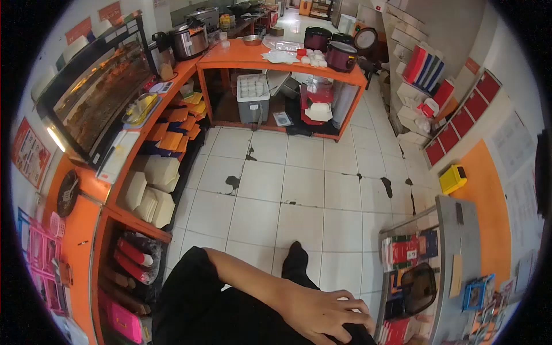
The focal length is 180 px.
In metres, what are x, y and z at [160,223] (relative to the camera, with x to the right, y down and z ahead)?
(-0.897, 0.373, 1.070)

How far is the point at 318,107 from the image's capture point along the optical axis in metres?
1.711

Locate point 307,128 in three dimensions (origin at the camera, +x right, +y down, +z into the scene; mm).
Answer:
(304, -502, 1912)

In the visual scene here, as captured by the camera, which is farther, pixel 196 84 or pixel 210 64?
pixel 196 84

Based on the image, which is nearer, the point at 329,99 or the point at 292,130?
the point at 329,99

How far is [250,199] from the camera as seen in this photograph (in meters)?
1.592

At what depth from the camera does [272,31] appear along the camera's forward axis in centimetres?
356.6

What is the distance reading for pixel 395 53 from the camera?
1.983 metres

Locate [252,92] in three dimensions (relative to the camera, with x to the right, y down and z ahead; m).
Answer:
(-0.306, -0.919, 1.827)

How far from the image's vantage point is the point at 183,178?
1.503 meters

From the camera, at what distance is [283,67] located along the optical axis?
124.3cm

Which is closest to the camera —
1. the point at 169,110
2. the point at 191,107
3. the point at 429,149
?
the point at 169,110

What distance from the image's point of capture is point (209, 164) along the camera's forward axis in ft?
5.664

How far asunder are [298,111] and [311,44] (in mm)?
806

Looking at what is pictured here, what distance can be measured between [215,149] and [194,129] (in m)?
0.320

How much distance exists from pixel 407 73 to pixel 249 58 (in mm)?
2577

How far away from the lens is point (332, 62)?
1.186 metres

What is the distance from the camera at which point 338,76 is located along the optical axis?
124.9cm

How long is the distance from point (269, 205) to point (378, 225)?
111.7 centimetres

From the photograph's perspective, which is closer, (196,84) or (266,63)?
(266,63)

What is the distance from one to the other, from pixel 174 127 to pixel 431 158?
133.95 inches

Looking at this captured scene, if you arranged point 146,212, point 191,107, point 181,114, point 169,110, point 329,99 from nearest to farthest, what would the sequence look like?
point 146,212 < point 169,110 < point 181,114 < point 191,107 < point 329,99

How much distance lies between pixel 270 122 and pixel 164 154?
1192 mm
